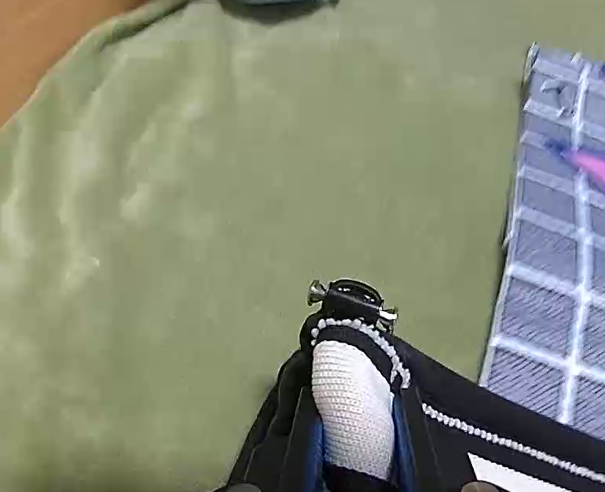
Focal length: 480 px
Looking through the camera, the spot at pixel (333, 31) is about 36.0 centimeters away.
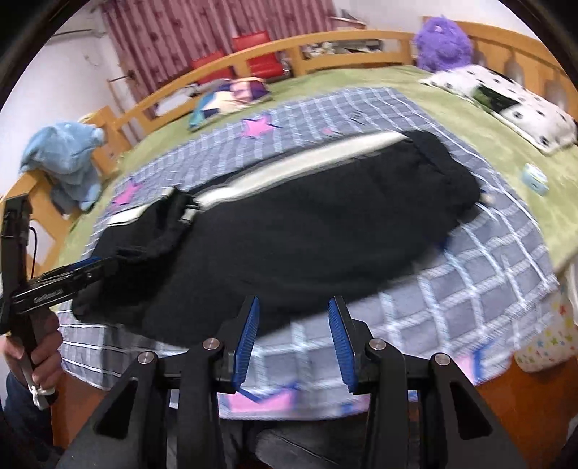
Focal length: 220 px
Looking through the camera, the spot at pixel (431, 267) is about 18.6 centimeters away.
